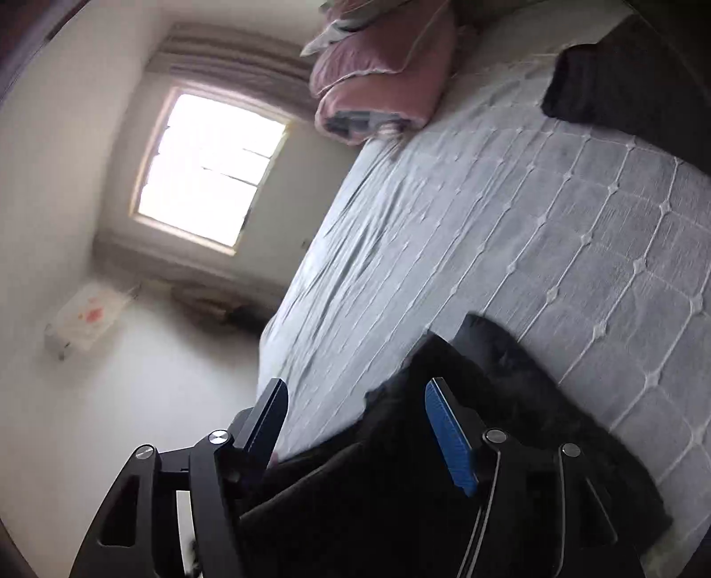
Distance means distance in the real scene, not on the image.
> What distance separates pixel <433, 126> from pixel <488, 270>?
0.56 m
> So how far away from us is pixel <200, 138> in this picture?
1.78 m
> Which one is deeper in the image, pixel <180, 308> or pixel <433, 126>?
Pixel <180, 308>
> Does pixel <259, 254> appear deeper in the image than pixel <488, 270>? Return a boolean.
True
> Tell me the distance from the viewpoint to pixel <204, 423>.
1.49 m
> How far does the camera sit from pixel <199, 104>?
1.60 m
